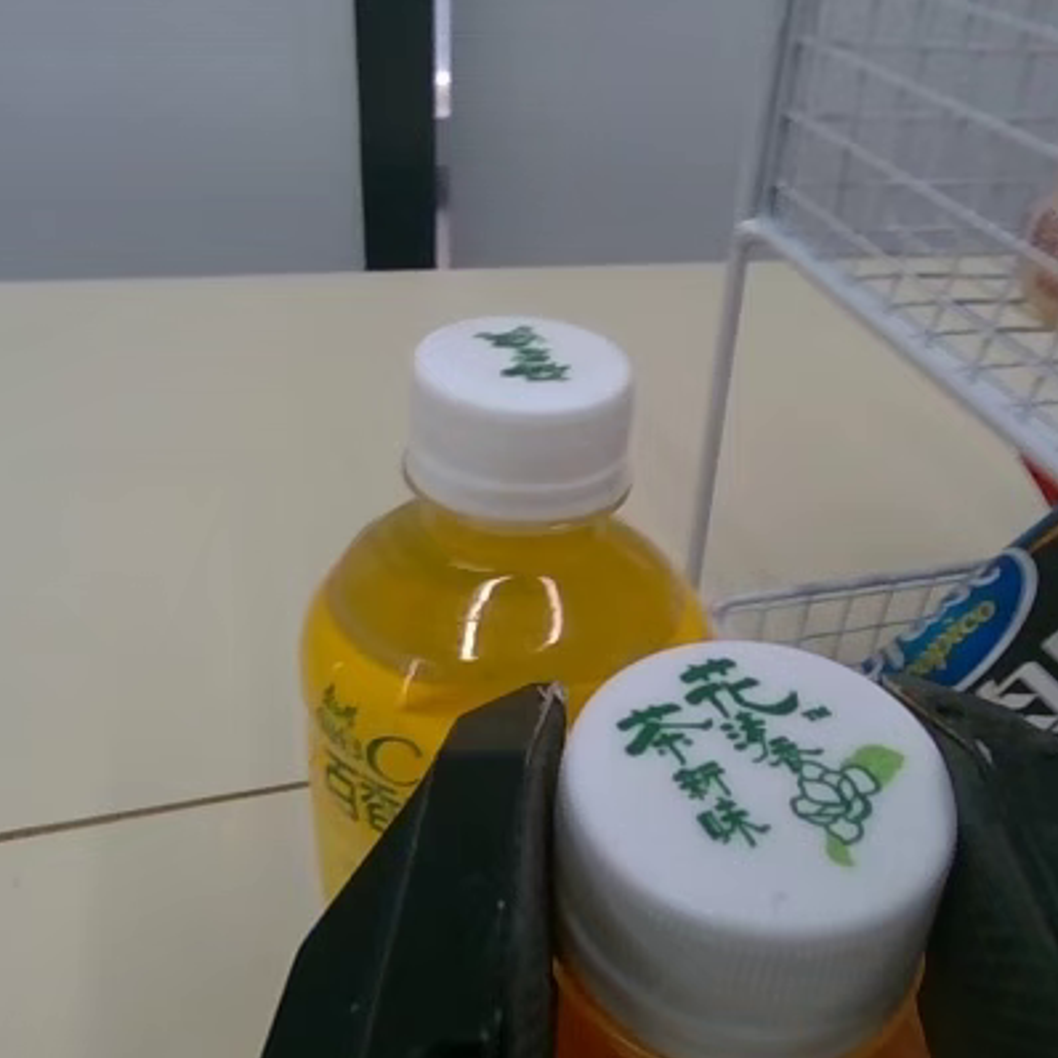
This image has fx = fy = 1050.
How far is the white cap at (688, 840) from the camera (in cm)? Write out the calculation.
True span ≈ 2.8 cm
Opposite edges: (558, 802), (930, 913)
Apparent span = sqrt((930 - 558)^2 + (913 - 802)^2) = 388 px
Depth = focal length * true span / apparent span = 1050 * 2.8 / 388 = 7.6 cm
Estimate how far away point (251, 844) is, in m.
0.268
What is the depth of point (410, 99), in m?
0.664
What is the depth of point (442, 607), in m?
0.139
